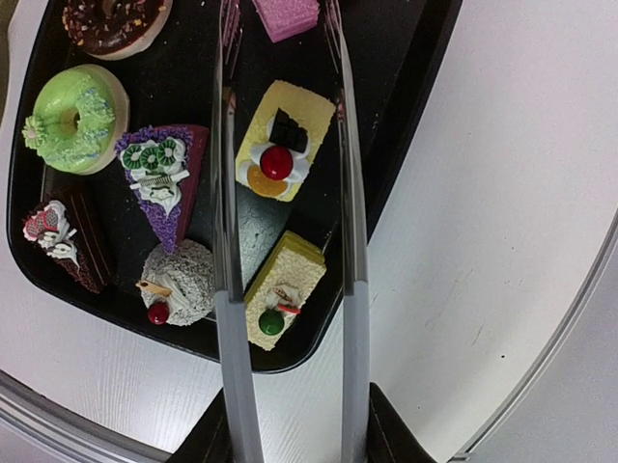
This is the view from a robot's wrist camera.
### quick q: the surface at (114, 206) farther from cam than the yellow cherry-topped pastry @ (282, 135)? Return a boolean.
true

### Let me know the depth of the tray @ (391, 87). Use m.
0.179

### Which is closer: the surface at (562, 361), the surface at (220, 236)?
surface at (220, 236)

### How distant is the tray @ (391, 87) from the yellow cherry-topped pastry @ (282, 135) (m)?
0.088

